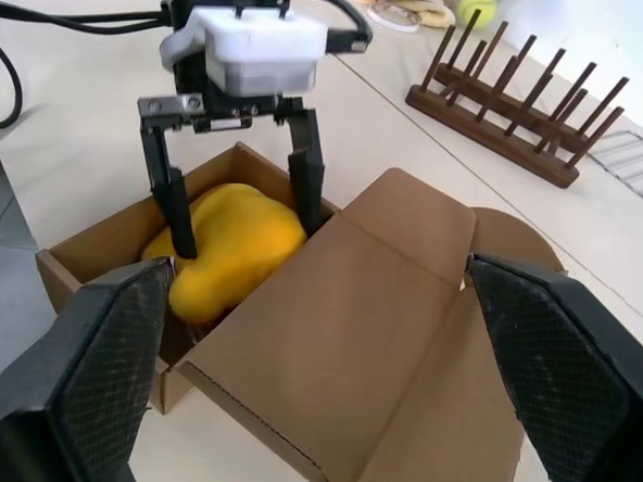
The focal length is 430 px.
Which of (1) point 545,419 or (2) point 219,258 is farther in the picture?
(2) point 219,258

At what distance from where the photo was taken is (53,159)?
0.321 metres

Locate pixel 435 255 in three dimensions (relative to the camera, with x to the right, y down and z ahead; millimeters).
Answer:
(63, 8, 243)

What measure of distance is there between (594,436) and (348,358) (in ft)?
0.419

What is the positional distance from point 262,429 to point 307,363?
0.031 m

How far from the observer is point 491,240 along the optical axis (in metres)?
0.254

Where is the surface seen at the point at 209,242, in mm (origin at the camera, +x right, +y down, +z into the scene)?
(-64, 1, 240)

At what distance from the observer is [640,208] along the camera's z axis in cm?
48.0

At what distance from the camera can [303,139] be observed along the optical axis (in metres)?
0.259

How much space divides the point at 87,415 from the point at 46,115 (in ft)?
1.229

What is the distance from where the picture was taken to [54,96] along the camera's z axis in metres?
0.364

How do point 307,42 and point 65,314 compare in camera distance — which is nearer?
point 65,314

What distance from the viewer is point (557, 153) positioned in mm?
517

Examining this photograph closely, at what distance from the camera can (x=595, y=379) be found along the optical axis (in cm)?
6.4

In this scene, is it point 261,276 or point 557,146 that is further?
point 557,146

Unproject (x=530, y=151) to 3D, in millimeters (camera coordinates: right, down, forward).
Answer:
(233, -101, 483)

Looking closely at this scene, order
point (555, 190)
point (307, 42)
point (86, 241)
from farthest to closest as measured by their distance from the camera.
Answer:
point (555, 190) → point (86, 241) → point (307, 42)

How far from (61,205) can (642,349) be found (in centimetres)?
32.7

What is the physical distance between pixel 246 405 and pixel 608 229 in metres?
0.426

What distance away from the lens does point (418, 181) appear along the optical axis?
296 millimetres

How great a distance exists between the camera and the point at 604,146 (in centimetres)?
56.5

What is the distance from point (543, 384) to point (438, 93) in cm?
49.2

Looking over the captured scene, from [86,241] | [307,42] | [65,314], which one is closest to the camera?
[65,314]
